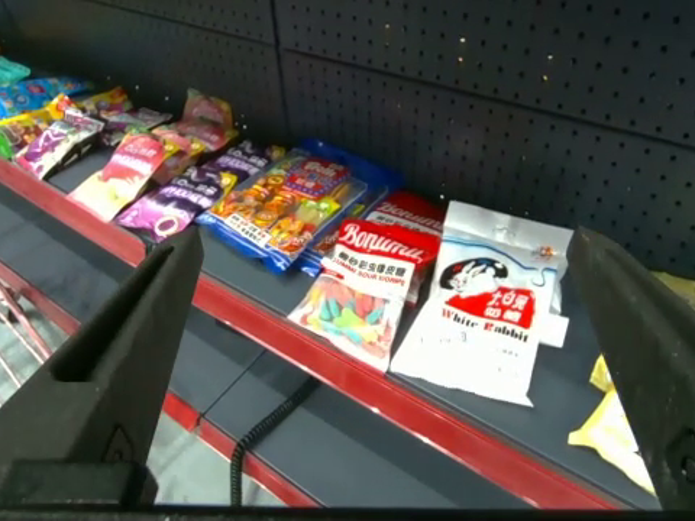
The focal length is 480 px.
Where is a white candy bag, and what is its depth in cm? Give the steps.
Location: (487, 317)
Opposite edges: (432, 287), (563, 323)
Apparent size = √((563 − 432)² + (323 − 287)²) = 136 px
Actual size ≈ 14.0 cm
Distance from the camera = focal length × actual size / apparent size = 480 × 14.0 / 136 = 49.4 cm
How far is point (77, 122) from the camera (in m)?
0.830
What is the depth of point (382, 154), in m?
0.714
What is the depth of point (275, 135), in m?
0.819
